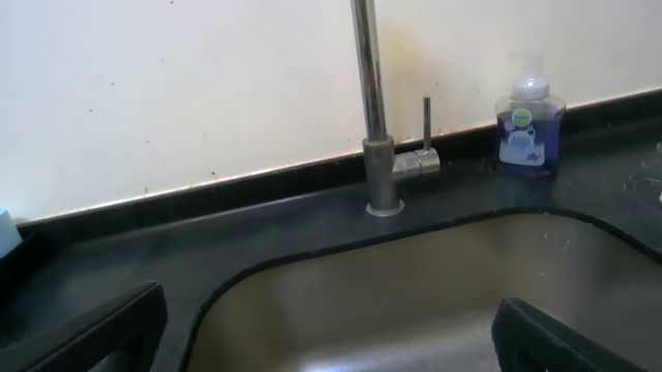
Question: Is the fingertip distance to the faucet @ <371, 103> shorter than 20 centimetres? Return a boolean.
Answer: false

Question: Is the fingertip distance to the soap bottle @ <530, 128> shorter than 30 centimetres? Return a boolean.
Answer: false

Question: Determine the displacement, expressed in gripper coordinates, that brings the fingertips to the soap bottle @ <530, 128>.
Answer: right by 25.3 centimetres, down by 6.3 centimetres and forward by 35.2 centimetres

